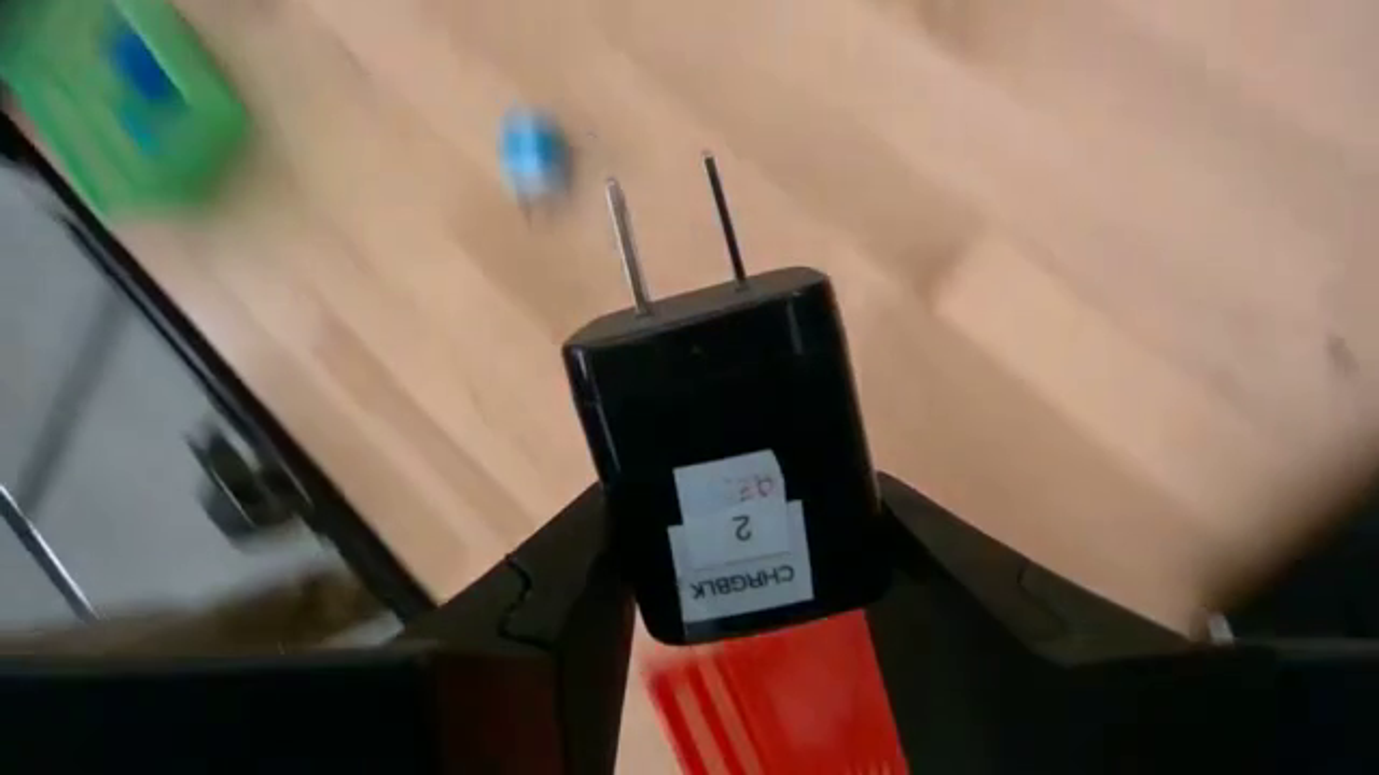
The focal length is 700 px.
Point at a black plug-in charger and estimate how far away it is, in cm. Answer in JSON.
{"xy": [712, 369], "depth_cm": 7.5}
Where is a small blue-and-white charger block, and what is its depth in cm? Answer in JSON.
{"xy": [533, 149], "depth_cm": 36.5}
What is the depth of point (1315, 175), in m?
0.268
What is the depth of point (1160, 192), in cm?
28.6
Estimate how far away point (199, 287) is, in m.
0.498
